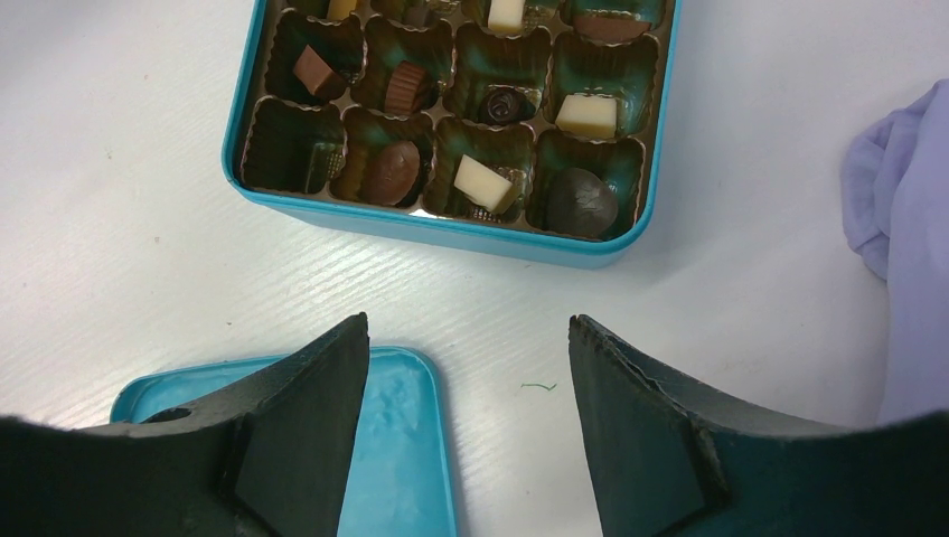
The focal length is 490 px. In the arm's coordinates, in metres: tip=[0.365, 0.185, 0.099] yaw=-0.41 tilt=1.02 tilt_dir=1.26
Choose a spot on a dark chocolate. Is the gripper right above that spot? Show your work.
Dark chocolate: pixel (581, 198)
Going straight down, the gripper lands at: (497, 326)
Error right in the image ≈ 0.040 m
Error up in the image ≈ 0.057 m
Image right, in the arm's axes = (cos(yaw), sin(yaw)) = (cos(-0.41), sin(-0.41)) = (0.917, -0.399)
Image up, in the arm's axes = (-sin(yaw), cos(yaw)) = (0.399, 0.917)
Move = error right · image right + error up · image up = 0.040 · (0.917, -0.399) + 0.057 · (0.399, 0.917) = (0.059, 0.036) m
Target = tip + move = (0.365, 0.185) + (0.059, 0.036) = (0.424, 0.221) m
Length of the move = √(0.059² + 0.036²) = 0.069 m
Lined up (within 0.02 m)? 0.069 ≥ 0.02, so no
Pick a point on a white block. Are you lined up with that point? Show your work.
White block: pixel (588, 112)
Going straight down, the gripper lands at: (497, 326)
Error right in the image ≈ 0.044 m
Error up in the image ≈ 0.093 m
Image right, in the arm's axes = (cos(yaw), sin(yaw)) = (cos(-0.41), sin(-0.41)) = (0.917, -0.399)
Image up, in the arm's axes = (-sin(yaw), cos(yaw)) = (0.399, 0.917)
Move = error right · image right + error up · image up = 0.044 · (0.917, -0.399) + 0.093 · (0.399, 0.917) = (0.077, 0.068) m
Target = tip + move = (0.365, 0.185) + (0.077, 0.068) = (0.442, 0.253) m
Length of the move = √(0.077² + 0.068²) = 0.103 m
Lined up (within 0.02 m)? 0.103 ≥ 0.02, so no
